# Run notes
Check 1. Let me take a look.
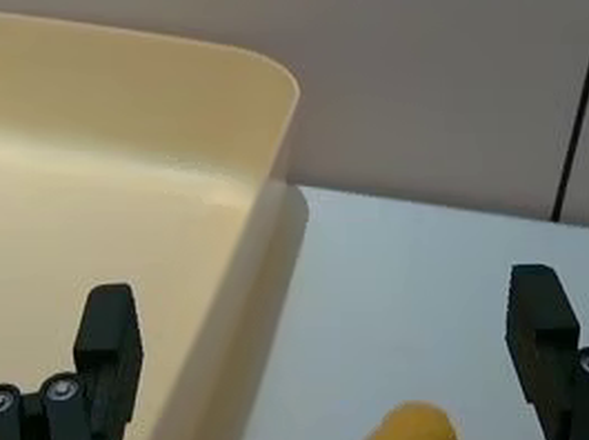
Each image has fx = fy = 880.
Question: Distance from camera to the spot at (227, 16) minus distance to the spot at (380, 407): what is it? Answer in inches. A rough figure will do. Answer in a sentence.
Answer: The gap is 3 inches.

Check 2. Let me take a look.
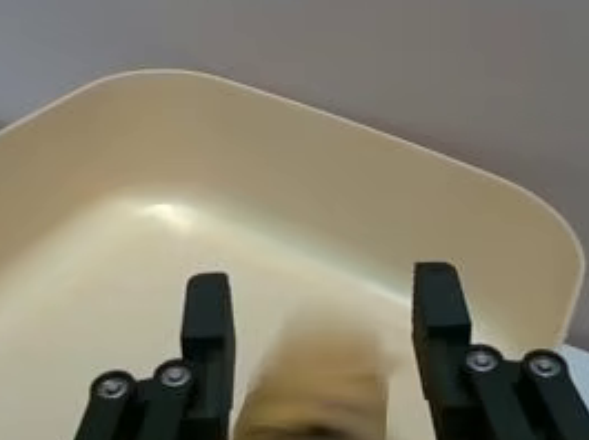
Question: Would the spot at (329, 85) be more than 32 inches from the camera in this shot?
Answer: no

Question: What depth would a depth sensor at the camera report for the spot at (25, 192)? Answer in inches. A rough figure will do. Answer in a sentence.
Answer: The depth is 16 inches.

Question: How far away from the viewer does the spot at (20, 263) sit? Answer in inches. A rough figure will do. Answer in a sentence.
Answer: Its depth is about 17 inches.

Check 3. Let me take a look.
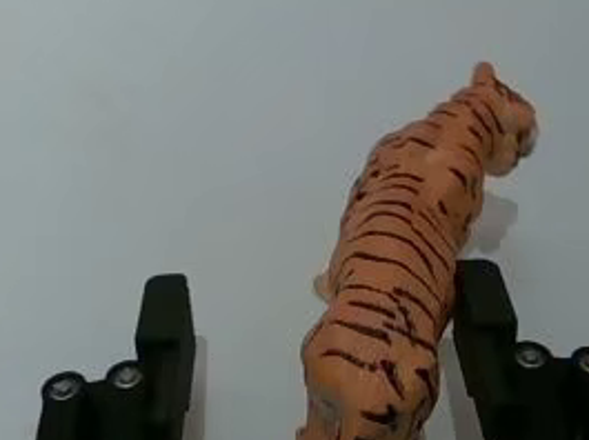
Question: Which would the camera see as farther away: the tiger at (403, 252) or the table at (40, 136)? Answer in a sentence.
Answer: My answer is the table.

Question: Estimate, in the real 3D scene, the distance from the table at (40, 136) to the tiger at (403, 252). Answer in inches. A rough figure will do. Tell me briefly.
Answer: Around 5 inches.

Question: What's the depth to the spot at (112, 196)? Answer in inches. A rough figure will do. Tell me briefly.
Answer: About 9 inches from the camera.

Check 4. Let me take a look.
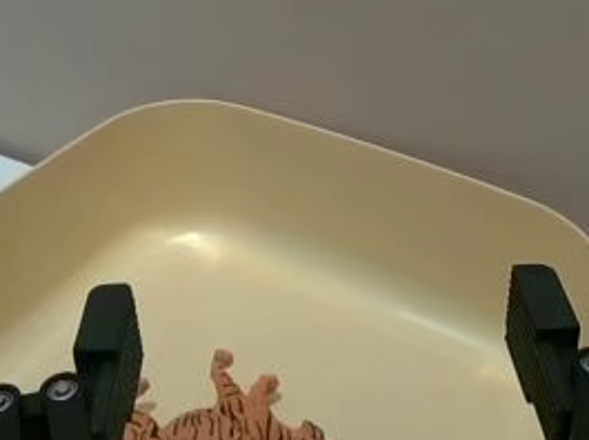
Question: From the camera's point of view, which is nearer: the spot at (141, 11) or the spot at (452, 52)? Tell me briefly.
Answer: Closer: the spot at (452, 52)

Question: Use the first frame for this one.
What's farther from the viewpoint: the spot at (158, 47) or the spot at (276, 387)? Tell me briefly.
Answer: The spot at (158, 47).

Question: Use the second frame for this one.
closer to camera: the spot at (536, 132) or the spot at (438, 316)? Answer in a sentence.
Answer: The nearer one is the spot at (438, 316).

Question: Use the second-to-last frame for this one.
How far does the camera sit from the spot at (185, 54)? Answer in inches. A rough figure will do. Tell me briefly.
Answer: About 10 inches from the camera.

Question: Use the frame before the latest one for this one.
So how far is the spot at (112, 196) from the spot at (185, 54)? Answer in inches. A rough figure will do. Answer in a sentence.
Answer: I get 2 inches.

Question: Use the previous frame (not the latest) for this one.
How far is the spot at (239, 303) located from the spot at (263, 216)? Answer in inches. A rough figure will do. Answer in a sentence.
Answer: The distance is about 1 inch.

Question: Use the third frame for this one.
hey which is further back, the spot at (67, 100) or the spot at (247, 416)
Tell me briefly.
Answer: The spot at (67, 100), I'd say.

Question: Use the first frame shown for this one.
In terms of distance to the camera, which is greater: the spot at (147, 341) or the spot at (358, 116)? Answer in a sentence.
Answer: It's the spot at (358, 116).

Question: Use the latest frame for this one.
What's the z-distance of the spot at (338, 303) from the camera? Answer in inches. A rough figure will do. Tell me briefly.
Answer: Looks like 18 inches.

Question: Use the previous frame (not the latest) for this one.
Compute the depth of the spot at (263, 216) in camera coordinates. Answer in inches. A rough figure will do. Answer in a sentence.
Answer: The spot at (263, 216) sits about 9 inches away.

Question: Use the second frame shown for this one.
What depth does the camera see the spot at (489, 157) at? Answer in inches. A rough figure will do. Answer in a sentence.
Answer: I'd estimate 16 inches.

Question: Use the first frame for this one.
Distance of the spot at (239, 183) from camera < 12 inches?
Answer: no

